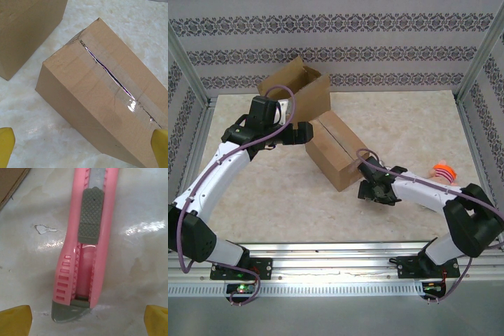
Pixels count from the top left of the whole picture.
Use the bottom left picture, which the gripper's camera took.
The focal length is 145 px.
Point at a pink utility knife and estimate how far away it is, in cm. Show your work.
Pixel: (84, 241)
Edge pixels: (65, 241), (107, 248)
Apparent size = √((107 − 65)² + (248 − 241)²) = 43 px
Actual size ≈ 3.0 cm
Depth = focal length × actual size ÷ apparent size = 145 × 3.0 ÷ 43 = 10.1 cm
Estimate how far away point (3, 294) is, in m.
0.121
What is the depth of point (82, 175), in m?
0.094
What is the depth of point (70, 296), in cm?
10.2
